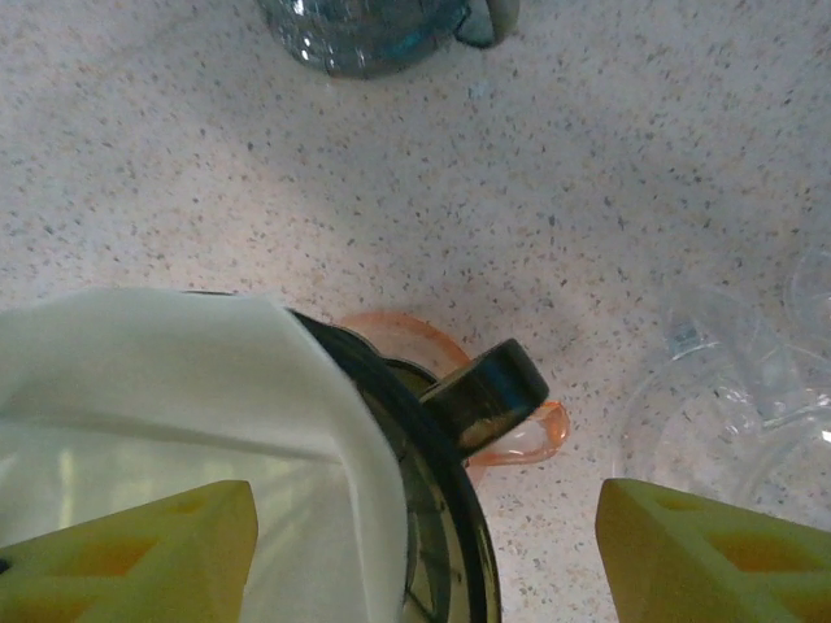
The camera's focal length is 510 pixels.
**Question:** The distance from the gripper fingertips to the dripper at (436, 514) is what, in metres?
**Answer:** approx 0.007 m

